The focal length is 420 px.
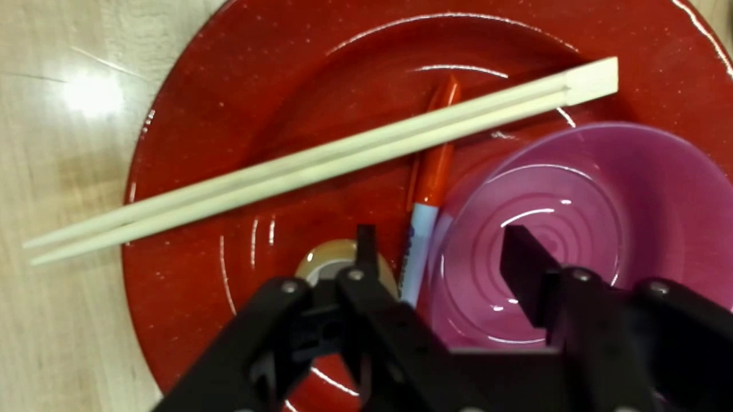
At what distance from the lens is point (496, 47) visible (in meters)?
0.170

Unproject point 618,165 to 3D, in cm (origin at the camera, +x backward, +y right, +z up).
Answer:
(-17.7, 10.6, 1.7)

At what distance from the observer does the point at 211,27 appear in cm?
14.7

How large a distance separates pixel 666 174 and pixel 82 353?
259 mm

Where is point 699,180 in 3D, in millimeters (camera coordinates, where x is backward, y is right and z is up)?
(-162, 128, 10)

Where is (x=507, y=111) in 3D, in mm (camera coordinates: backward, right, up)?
(-164, 55, 37)

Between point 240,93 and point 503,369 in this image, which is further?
point 240,93

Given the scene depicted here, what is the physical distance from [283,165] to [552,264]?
0.098m

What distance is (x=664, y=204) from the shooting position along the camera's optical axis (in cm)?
17.6

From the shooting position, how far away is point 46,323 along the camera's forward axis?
184 mm

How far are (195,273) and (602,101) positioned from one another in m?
0.180

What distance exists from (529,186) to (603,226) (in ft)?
0.133

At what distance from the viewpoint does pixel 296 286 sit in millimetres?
114

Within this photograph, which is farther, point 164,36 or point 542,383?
point 164,36

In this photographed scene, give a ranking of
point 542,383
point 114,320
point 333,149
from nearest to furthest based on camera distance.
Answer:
point 542,383 → point 333,149 → point 114,320

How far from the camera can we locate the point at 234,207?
0.157 m

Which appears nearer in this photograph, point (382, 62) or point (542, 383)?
point (542, 383)

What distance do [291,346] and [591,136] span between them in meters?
0.142

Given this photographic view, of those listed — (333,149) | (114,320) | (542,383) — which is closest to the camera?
(542,383)

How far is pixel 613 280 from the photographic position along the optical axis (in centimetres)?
19.7

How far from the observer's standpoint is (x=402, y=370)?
0.081 metres

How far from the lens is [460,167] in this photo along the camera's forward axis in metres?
0.179

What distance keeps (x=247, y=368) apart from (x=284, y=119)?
0.108 metres
